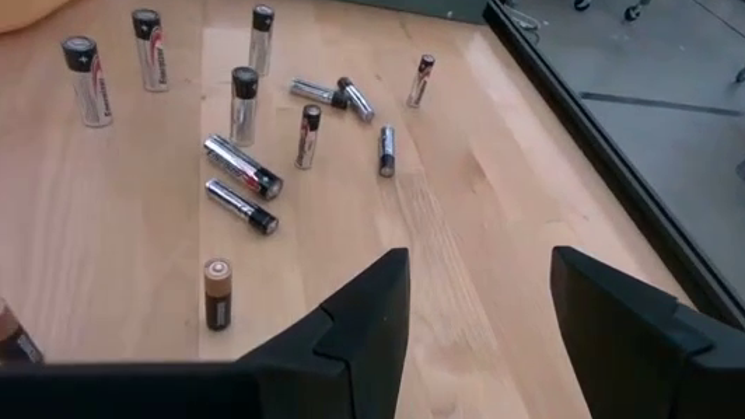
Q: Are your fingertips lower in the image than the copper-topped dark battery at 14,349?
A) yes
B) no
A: B) no
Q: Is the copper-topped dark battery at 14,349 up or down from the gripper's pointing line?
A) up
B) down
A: B) down
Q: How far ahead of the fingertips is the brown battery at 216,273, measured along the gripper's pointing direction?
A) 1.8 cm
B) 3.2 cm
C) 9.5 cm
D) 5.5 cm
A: D) 5.5 cm
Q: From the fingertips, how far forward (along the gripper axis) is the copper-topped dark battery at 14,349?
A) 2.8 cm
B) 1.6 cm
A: A) 2.8 cm
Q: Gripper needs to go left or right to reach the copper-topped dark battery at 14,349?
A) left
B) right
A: A) left
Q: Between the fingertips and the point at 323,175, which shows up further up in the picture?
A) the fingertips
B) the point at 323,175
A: B) the point at 323,175
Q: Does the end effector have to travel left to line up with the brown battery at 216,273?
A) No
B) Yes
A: B) Yes
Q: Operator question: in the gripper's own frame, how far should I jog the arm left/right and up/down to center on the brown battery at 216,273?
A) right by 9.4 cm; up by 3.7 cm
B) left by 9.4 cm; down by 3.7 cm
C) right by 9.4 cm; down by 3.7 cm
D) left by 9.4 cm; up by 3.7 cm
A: B) left by 9.4 cm; down by 3.7 cm
